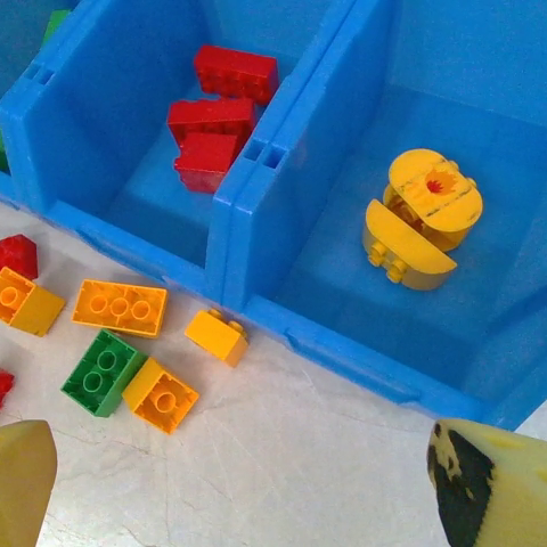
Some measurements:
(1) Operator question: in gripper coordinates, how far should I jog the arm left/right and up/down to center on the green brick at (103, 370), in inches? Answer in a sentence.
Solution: In gripper coordinates, pointing the fingers straight at the green brick at (103, 370) calls for a shift of 3.5 inches to the left and 4.6 inches down.
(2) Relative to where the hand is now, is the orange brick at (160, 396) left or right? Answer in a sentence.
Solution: In this image, the orange brick at (160, 396) sits on the gripper's left.
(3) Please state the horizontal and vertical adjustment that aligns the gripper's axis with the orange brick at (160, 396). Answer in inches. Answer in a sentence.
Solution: The alignment correction needed for the orange brick at (160, 396) in the gripper frame is 1.9 inches to the left and 4.6 inches down.
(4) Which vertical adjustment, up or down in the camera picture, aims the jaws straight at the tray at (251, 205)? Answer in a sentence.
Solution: To be aimed dead at the tray at (251, 205), I should move in my camera view up.
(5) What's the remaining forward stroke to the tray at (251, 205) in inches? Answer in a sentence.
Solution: For the fingertips to be even with the tray at (251, 205), the arm must advance 5.2 inches.
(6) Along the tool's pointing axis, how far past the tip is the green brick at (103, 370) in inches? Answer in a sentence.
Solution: The gripper's remaining advance to be level with the green brick at (103, 370) is 6.7 inches.
